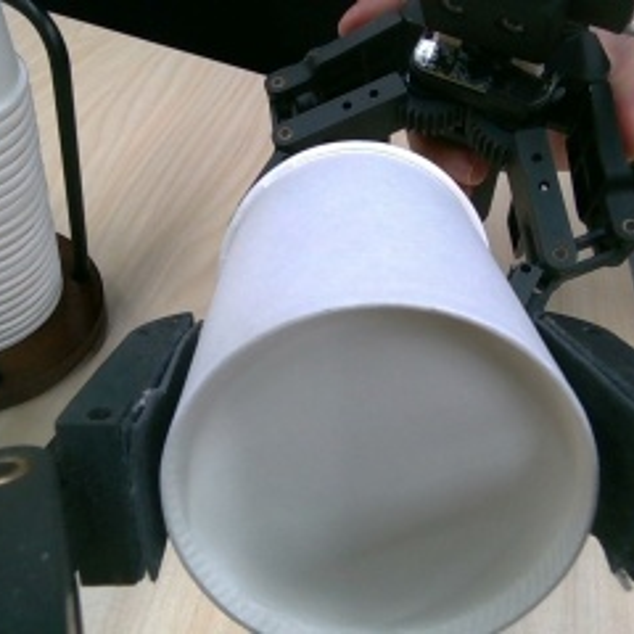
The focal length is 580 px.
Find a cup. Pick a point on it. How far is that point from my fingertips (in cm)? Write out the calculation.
Where the fingertips would meet: pixel (358, 355), depth ~ 11.4 cm
Cup: pixel (381, 455), depth ~ 7.1 cm
Forward = object depth - fingertip depth = 7.1 - 11.4 = -4.3 cm
Right of the fingertips ~ -0.1 cm
Down from the fingertips ~ 1.0 cm
Distance = sqrt(forward**2 + right**2 + down**2) = sqrt((-4.3)**2 + (-0.1)**2 + 1.0**2) = 4.4 cm
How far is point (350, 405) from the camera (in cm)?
6.9
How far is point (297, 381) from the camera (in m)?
0.068
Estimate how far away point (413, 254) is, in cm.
7.6
